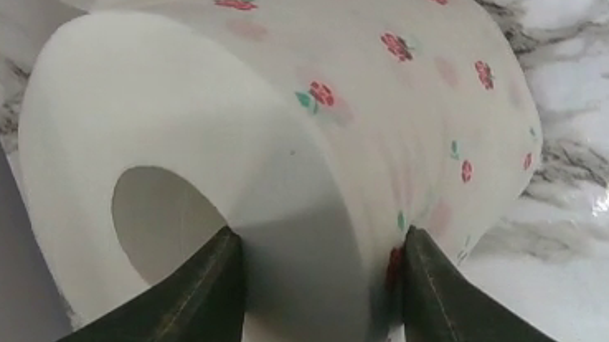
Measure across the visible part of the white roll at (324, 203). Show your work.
Physical span: about 13.8 cm
Endpoints: (25, 195), (507, 208)
Apparent span = sqrt((507 - 25)^2 + (208 - 195)^2) = 482 px
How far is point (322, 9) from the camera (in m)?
0.15
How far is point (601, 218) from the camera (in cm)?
21.8
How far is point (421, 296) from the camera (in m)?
0.10
